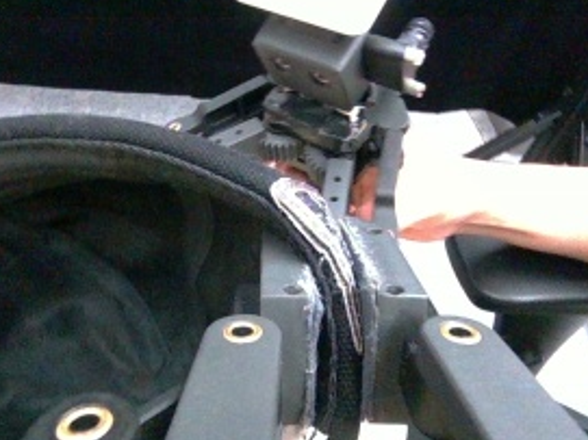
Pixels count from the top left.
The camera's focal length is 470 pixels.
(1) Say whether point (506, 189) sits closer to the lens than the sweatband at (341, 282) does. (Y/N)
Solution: N
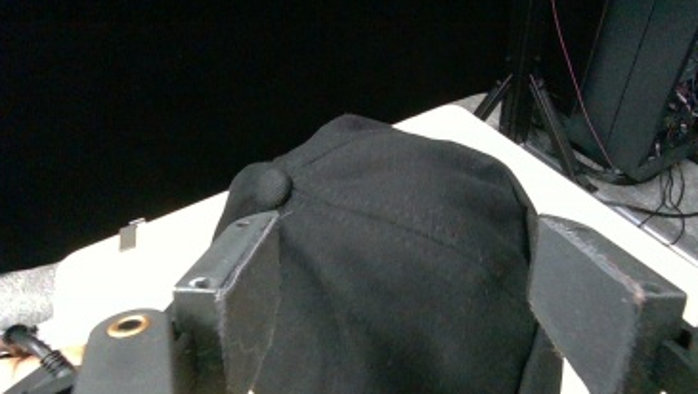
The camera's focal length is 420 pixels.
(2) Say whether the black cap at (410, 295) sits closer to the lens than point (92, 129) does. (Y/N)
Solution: Y
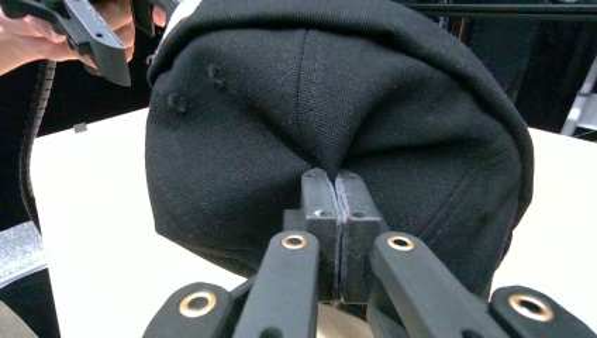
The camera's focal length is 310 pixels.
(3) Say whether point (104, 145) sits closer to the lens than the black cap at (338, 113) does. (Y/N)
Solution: N
